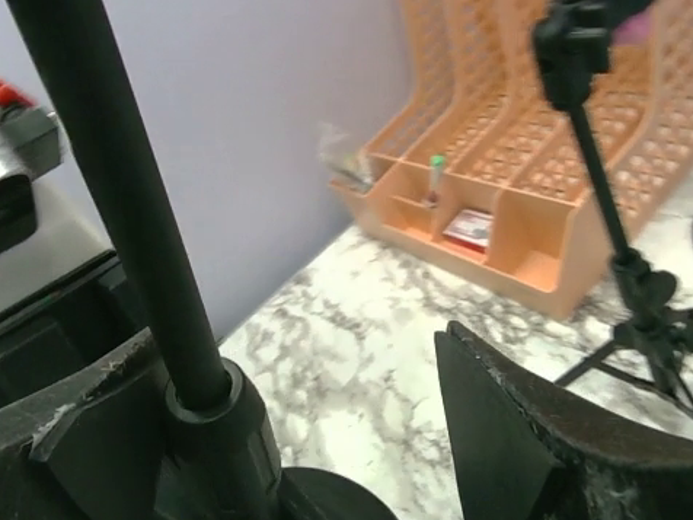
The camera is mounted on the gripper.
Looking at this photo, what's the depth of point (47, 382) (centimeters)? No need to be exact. 16 centimeters from the camera.
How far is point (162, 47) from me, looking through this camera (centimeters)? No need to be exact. 65 centimeters.
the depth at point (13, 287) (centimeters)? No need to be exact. Roughly 17 centimeters.
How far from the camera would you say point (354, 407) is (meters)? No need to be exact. The camera is 0.57 meters from point (354, 407).
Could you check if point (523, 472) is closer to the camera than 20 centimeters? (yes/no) Yes.
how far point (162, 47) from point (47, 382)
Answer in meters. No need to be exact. It comes to 0.57 meters.
